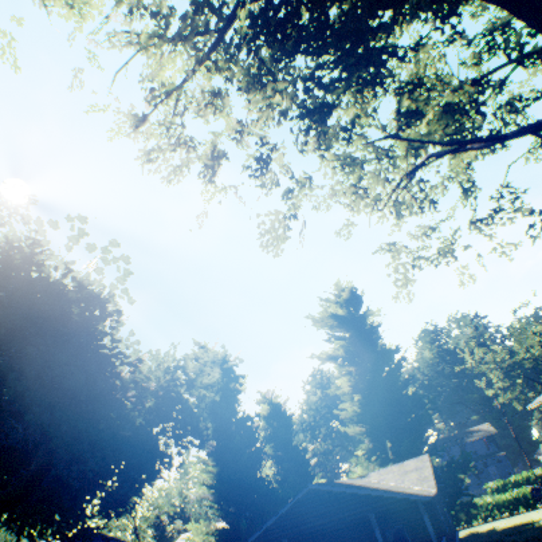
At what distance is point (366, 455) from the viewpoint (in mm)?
35059

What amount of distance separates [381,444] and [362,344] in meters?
9.32

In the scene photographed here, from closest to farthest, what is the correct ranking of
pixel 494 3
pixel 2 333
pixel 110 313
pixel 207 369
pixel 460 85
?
pixel 494 3 → pixel 460 85 → pixel 2 333 → pixel 110 313 → pixel 207 369

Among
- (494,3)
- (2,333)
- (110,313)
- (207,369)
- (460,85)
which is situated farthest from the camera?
(207,369)

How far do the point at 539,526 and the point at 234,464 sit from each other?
22355 mm

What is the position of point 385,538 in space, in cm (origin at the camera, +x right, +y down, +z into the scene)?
(684, 1610, 2387)

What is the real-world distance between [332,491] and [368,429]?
17.1 m

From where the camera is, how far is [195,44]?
831cm

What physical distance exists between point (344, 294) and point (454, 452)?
160ft

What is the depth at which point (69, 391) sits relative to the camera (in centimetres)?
2229

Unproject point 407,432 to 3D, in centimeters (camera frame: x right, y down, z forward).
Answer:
(1219, 1472, 3718)

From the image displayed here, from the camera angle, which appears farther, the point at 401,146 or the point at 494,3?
the point at 401,146

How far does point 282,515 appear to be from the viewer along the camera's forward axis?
21999 mm

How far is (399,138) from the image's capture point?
684 cm

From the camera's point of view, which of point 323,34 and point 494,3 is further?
point 323,34

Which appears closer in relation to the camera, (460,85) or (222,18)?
(222,18)

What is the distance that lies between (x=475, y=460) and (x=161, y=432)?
59503mm

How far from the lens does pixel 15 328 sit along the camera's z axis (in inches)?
953

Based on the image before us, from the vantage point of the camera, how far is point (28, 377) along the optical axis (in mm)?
20506

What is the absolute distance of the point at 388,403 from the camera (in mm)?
36353

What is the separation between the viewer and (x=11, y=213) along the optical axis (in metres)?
29.2

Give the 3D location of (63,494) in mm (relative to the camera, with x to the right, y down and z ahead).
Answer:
(-13685, 14782, 26217)

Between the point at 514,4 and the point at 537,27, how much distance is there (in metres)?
0.36
